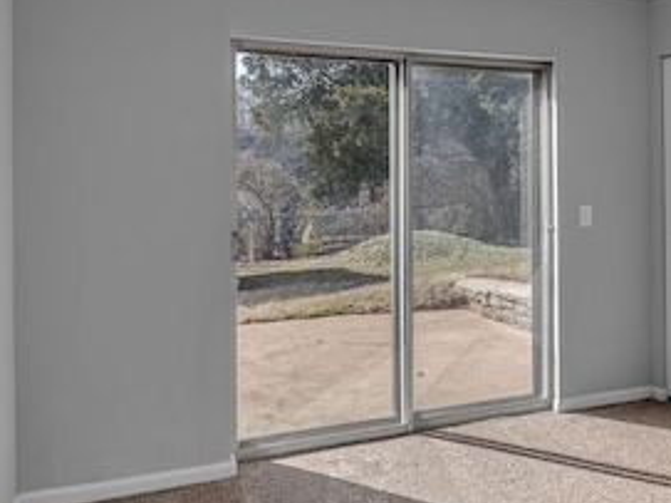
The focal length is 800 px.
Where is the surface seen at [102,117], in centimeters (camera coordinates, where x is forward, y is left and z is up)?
(369, 96, 58)

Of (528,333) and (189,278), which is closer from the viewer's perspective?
(189,278)

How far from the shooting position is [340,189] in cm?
420

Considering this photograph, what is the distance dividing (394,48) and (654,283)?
6.93 ft

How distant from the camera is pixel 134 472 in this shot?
12.6 ft

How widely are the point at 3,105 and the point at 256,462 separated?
195 cm

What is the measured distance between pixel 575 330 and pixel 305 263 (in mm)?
1618

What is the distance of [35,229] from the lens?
12.1 feet

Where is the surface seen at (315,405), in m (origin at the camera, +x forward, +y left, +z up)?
(4.32, 0.07, -0.78)

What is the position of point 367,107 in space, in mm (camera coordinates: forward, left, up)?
(4220, -179, 754)

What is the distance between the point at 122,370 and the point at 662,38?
10.9ft

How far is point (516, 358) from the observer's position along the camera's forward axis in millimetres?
4623

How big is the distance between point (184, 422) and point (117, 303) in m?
0.61

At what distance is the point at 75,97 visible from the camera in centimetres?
365

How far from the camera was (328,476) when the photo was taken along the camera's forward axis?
3853mm

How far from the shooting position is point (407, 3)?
4131 mm

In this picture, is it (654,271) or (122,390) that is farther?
(654,271)

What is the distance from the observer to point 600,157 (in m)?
4.50

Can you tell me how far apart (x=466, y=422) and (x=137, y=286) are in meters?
1.89

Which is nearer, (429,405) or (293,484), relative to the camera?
(293,484)

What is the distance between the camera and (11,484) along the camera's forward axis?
3.60 metres
